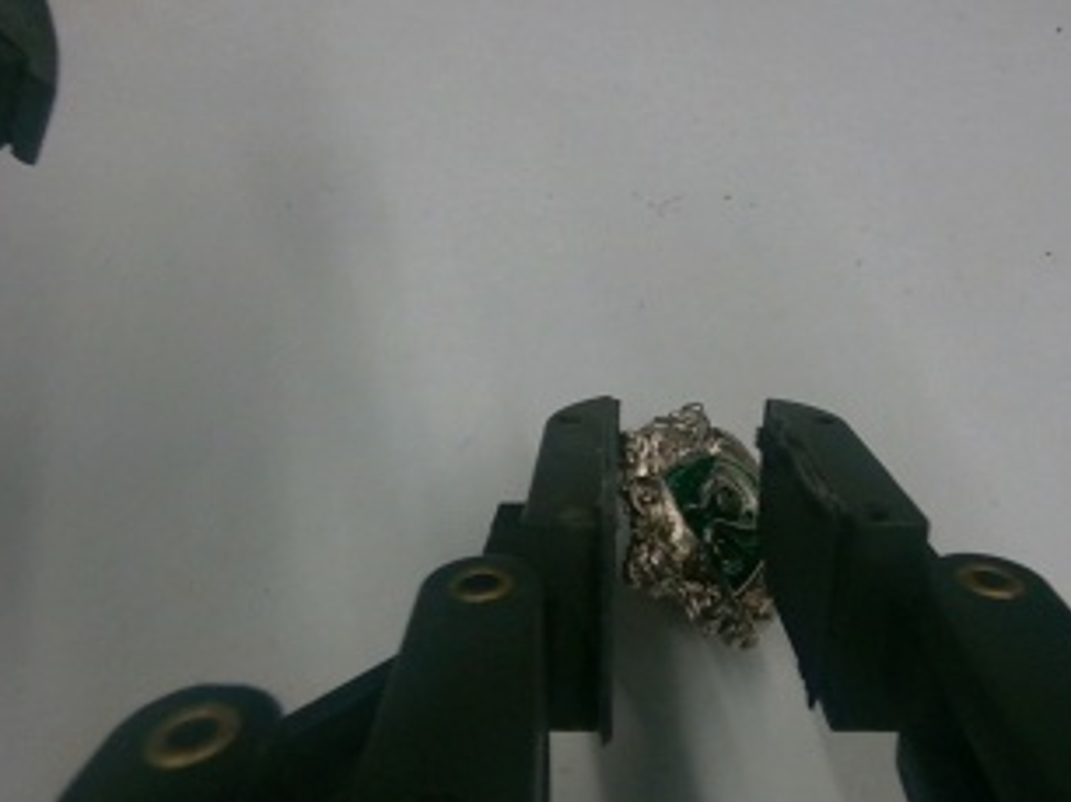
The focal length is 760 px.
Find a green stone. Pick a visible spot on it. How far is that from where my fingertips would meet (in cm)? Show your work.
Where the fingertips would meet: at (682, 464), depth ≈ 11.2 cm
Green stone: at (729, 555), depth ≈ 9.2 cm
Ahead = object depth - fingertip depth = 9.2 - 11.2 = -2.0 cm
Right of the fingertips ≈ 0.4 cm
Down from the fingertips ≈ 1.0 cm
Straight-line distance = sqrt(ahead^2 + right^2 + down^2) = sqrt((-2.0)^2 + 0.4^2 + 1.0^2) = 2.3 cm
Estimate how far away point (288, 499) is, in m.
0.115
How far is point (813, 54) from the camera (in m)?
0.193
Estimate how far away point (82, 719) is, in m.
0.096
